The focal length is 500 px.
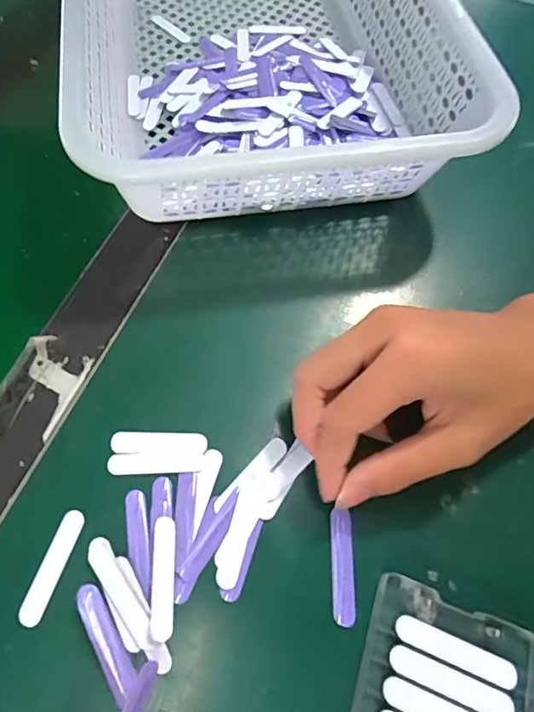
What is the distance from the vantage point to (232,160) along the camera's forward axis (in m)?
0.248

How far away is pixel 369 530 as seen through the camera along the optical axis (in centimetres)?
27.2

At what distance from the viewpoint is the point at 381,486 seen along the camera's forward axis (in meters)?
0.249

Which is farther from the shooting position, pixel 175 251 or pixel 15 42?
pixel 15 42

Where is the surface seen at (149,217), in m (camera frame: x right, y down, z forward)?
(-0.079, -0.093, 0.318)

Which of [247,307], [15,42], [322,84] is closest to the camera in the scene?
[247,307]

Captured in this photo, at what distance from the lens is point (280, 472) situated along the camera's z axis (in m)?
0.272

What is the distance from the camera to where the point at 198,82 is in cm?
37.3

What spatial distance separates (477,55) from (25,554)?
1.267 ft

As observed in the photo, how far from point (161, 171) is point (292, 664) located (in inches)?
9.58

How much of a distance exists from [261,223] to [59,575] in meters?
0.238

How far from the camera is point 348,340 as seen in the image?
9.82 inches

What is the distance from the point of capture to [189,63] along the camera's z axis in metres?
0.387

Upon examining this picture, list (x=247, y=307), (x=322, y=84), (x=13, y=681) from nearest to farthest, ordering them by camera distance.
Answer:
(x=13, y=681) → (x=247, y=307) → (x=322, y=84)

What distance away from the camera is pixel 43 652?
237mm

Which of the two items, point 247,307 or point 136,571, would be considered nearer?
point 136,571

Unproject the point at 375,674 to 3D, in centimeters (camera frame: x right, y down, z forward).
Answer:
(4.5, 13.5, 23.9)

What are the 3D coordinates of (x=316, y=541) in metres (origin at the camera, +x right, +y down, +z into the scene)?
(0.023, 0.090, 0.264)

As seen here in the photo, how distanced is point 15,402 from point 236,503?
13.5 centimetres

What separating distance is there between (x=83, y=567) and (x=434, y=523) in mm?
177

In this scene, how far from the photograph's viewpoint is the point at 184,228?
1.082 ft

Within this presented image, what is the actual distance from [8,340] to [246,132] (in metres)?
0.445
